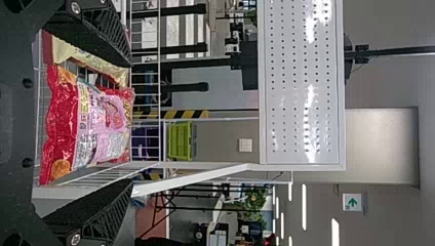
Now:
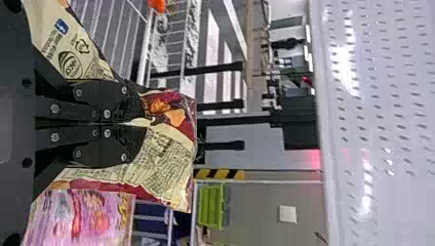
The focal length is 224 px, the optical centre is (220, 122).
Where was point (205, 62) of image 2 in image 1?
[166, 2]
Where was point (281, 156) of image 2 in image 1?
[240, 96]
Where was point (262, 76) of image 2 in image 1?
[225, 19]
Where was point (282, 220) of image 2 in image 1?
[241, 151]
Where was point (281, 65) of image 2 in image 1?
[245, 7]
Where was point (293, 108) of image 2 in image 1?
[251, 51]
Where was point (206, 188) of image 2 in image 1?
[174, 126]
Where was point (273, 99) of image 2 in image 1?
[236, 45]
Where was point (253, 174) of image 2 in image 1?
[216, 113]
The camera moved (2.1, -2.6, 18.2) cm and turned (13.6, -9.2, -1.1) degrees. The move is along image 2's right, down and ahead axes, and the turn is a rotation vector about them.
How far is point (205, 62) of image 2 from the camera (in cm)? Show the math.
Match in image 1: (166, 2)
Lens distortion: small
Corrected for the turn = (166, 2) rotated by (-13.6, 9.2, 1.1) degrees = (208, 65)
Disparity in x = 208 − 205 = 3 px, too small to triangulate
Estimated depth ≈ 334.2 cm
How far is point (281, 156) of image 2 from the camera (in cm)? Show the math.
Match in image 1: (240, 96)
Lens distortion: small
Corrected for the turn = (240, 96) rotated by (-13.6, 9.2, 1.1) degrees = (277, 150)
Disparity in y = 150 − 156 = -6 px, too small to triangulate
Estimated depth ≈ 200.3 cm
